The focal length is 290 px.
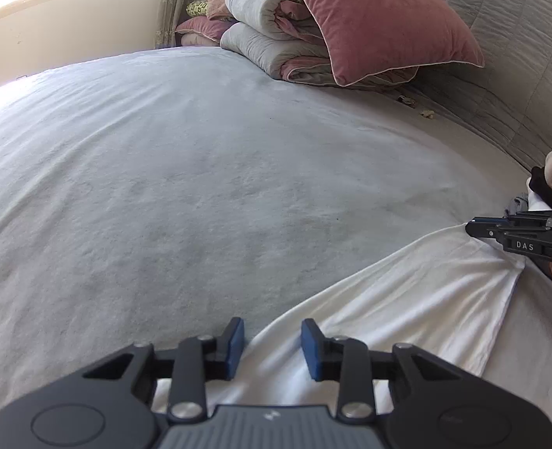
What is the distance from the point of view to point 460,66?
65.9 cm

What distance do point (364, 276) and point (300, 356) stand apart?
0.273 ft

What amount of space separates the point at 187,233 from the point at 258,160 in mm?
134

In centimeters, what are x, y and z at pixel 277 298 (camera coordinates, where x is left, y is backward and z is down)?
(-0.1, -17.7, 4.6)

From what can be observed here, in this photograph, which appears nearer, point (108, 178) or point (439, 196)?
point (108, 178)

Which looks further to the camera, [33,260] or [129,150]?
[129,150]

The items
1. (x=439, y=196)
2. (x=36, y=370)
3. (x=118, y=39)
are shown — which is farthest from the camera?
(x=118, y=39)

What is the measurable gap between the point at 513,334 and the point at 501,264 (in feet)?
0.329

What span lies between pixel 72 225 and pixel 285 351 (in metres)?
0.187

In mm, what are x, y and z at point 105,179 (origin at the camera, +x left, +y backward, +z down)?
(161, -241, -46)

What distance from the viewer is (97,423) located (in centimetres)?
4.4

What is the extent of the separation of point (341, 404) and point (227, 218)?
0.603 feet

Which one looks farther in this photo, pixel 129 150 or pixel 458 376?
pixel 129 150

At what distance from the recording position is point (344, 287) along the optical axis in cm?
19.4

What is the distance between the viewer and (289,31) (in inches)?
23.96

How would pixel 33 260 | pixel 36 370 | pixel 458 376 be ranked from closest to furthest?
pixel 458 376, pixel 36 370, pixel 33 260

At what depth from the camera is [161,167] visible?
270 mm

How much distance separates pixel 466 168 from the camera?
443 mm

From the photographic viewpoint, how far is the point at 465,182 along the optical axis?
1.291 feet

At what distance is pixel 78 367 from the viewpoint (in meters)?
0.115

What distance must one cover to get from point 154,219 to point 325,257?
5.24 inches

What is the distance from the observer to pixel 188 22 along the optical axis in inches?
56.07

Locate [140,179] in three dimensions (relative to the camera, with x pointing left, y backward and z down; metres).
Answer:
(0.126, -0.249, -0.044)
